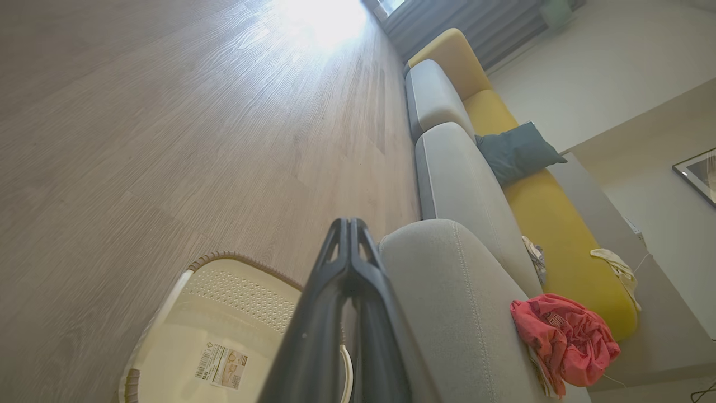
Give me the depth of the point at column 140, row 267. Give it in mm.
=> Roughly 430 mm.
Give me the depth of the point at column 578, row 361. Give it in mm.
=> Roughly 476 mm.
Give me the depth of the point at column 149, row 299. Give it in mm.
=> Roughly 421 mm.
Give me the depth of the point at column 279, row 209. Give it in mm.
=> Roughly 714 mm.
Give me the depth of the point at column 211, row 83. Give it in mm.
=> Roughly 729 mm.
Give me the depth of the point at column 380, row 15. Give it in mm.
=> Roughly 3108 mm.
